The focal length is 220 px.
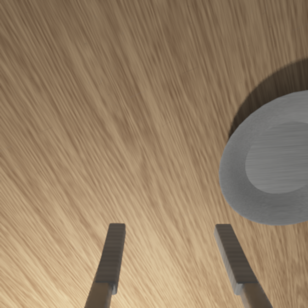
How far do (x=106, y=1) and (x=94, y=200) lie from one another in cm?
23.8

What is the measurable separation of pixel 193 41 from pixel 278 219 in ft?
0.822

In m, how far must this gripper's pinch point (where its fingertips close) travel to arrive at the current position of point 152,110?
0.171

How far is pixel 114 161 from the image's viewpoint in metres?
0.284

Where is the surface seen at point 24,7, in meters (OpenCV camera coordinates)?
(-0.128, -0.145, 0.217)

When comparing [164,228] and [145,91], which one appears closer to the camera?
[145,91]

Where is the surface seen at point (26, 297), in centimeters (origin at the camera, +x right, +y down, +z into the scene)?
(-23.0, 26.0, 39.5)

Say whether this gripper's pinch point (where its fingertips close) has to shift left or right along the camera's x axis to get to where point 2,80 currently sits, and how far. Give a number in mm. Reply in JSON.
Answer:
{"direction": "left", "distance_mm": 179}

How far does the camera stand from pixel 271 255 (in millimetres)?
349

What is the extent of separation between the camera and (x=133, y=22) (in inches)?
8.72

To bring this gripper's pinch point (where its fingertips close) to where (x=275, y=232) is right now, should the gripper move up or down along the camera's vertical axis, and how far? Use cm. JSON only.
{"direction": "down", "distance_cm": 7.9}

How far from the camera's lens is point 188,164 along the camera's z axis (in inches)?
11.24

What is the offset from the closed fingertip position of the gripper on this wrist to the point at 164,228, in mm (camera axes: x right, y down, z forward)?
(7, 74, 217)

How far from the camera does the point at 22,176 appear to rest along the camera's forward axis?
11.58 inches

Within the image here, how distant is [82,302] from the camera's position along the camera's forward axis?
15.73 inches

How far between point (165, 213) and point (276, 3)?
275mm

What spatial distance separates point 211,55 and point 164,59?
0.050 m

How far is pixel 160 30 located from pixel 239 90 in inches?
4.23

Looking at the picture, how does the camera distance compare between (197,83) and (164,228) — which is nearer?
(197,83)

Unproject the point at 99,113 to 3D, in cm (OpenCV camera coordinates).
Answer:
(-6.5, -4.8, 25.9)

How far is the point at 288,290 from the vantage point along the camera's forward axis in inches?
15.04

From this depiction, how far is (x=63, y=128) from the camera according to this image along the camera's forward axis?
0.267 m

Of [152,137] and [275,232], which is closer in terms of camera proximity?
[152,137]

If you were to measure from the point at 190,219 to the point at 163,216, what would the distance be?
0.040 metres

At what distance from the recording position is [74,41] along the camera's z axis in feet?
0.751
